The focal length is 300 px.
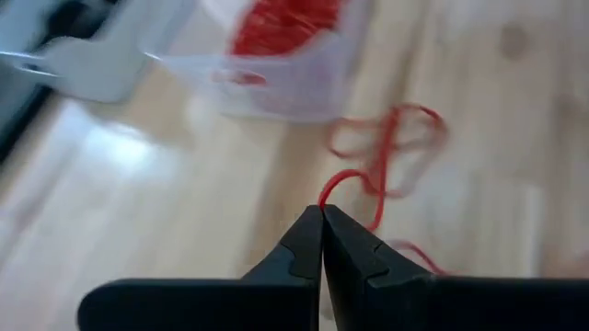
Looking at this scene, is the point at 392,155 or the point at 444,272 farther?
the point at 392,155

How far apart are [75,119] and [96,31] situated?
0.331 ft

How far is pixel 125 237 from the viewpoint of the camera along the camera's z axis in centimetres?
24.7

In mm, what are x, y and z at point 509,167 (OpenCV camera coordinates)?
(133, 0, 185)

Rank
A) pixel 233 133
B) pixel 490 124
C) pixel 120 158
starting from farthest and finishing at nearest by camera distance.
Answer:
1. pixel 120 158
2. pixel 233 133
3. pixel 490 124

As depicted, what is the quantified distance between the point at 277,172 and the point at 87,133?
22.8cm

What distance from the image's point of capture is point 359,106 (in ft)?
0.77

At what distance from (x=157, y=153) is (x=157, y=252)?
0.09m

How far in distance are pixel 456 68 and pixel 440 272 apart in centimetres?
14.9

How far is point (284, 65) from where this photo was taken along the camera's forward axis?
166 millimetres

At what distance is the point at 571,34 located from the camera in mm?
207

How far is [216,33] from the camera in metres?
0.32

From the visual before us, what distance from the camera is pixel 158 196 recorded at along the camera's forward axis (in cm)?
25.4

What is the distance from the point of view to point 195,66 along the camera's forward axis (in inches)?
7.69

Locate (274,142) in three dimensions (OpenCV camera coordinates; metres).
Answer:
(-0.018, -0.020, 0.242)

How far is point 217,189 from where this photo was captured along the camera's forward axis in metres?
0.24

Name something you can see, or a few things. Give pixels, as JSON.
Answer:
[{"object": "red rubber band", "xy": [386, 146]}]

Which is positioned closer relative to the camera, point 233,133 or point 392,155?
point 392,155
